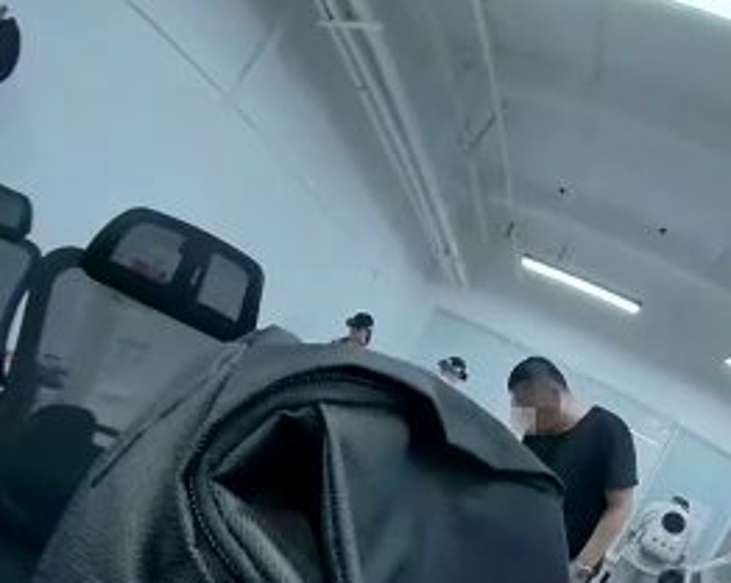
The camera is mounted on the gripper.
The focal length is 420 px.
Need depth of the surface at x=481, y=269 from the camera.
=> 533.8 cm.
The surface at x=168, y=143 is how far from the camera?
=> 219.1 cm.
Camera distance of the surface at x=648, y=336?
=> 442.7 cm.
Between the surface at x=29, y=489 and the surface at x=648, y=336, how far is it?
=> 543.4 cm.
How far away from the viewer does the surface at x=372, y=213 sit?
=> 406.6 cm.
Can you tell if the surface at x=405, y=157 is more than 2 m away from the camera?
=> Yes.
